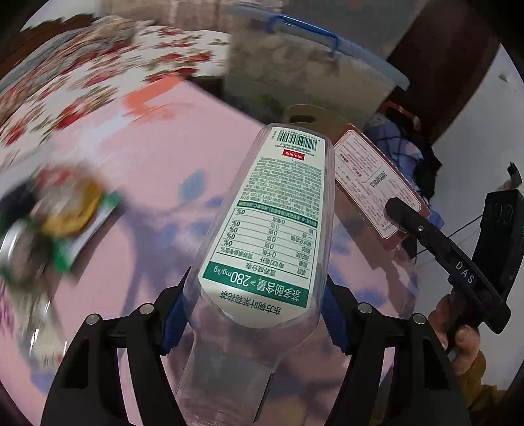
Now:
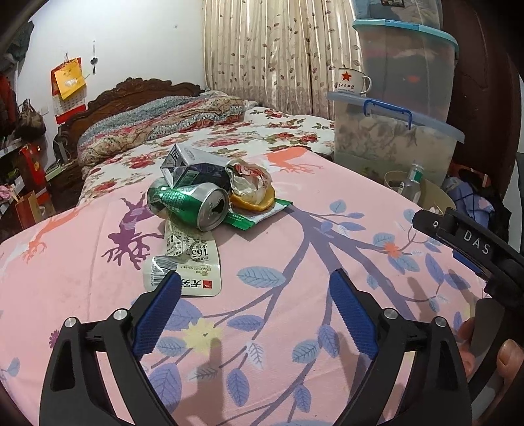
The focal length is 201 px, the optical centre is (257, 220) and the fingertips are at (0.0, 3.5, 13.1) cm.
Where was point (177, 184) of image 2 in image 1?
out of view
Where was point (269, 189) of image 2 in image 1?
[88, 189]
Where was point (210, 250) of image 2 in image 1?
[44, 311]
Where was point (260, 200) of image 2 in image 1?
[77, 214]
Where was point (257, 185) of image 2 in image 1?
[67, 195]
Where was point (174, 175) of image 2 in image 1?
out of view
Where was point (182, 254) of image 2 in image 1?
[28, 327]
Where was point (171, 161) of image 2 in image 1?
out of view
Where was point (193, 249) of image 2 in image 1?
[32, 316]
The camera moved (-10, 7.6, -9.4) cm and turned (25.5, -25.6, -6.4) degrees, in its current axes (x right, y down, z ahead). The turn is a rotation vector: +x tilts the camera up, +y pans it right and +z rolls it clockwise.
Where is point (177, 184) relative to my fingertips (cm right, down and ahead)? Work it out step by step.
In image 1: out of view, so can't triangulate
Depth ≈ 22.9 cm
Right of the camera ≈ -9.7 cm
Down from the camera ≈ -4.4 cm
Offset = (right, down, depth) − fingertips = (-9.7, -4.4, 22.9) − (0.0, 3.5, 13.1) = (-9.7, -7.9, 9.8) cm
If I closed now, would that point be between the fingertips? no
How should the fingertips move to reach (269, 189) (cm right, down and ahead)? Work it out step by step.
In image 1: (88, 189)
Lens distortion: too large to triangulate
Depth ≈ 29.1 cm
Right of the camera = (x − centre x) × depth / focal length = (269 − 257) × 29.1 / 201 = 1.7 cm
Down from the camera = (y − centre y) × depth / focal length = (189 − 220) × 29.1 / 201 = -4.5 cm
Offset = (right, down, depth) − fingertips = (1.7, -4.5, 29.1) − (0.0, 3.5, 13.1) = (1.7, -8.0, 16.0) cm
If I closed now, would that point be between the fingertips? no
